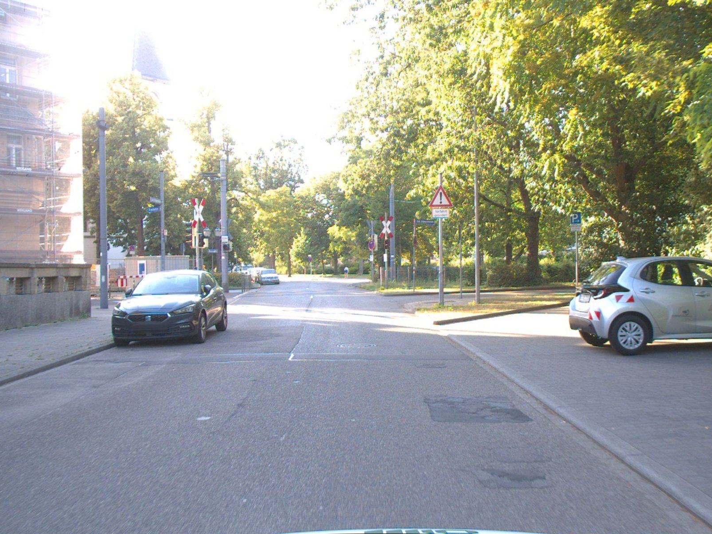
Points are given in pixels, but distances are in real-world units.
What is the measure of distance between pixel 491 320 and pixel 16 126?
2941 cm

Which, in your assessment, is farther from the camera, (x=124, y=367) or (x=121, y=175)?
(x=121, y=175)

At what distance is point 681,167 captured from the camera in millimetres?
25419

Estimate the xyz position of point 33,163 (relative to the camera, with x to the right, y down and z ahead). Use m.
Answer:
(-16.88, -5.13, 38.22)

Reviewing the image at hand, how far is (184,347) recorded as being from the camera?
1416 cm

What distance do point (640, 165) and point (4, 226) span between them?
31.3 meters

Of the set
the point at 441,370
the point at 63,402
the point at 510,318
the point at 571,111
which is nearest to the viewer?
the point at 63,402

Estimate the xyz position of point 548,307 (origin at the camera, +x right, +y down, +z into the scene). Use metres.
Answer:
(6.24, 1.24, 23.02)

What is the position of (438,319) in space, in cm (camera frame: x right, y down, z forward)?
(218, 132, 1892)

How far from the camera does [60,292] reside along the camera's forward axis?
64.8 ft

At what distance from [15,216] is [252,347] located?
1124 inches

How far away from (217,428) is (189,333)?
770 cm

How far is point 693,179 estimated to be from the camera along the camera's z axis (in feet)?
60.1

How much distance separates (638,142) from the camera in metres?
22.7

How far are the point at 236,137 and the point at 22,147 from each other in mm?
26732

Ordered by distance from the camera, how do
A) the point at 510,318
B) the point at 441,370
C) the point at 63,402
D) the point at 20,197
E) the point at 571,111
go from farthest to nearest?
the point at 20,197, the point at 510,318, the point at 571,111, the point at 441,370, the point at 63,402

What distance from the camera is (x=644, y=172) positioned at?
82.4 ft

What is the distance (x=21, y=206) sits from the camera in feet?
126

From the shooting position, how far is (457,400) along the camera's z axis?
819cm

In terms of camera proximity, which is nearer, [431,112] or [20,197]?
[431,112]

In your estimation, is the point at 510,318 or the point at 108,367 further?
the point at 510,318

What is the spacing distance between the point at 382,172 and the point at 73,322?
16864 millimetres

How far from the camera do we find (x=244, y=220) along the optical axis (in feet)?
212
